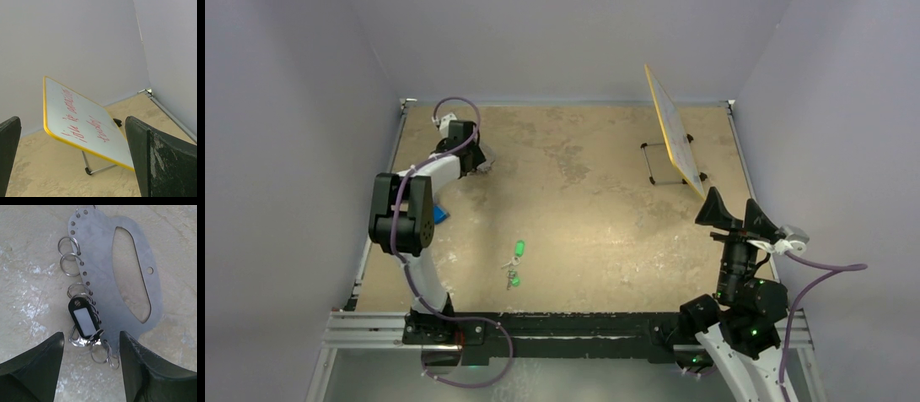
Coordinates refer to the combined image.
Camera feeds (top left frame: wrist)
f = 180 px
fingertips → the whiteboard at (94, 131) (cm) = 29.4
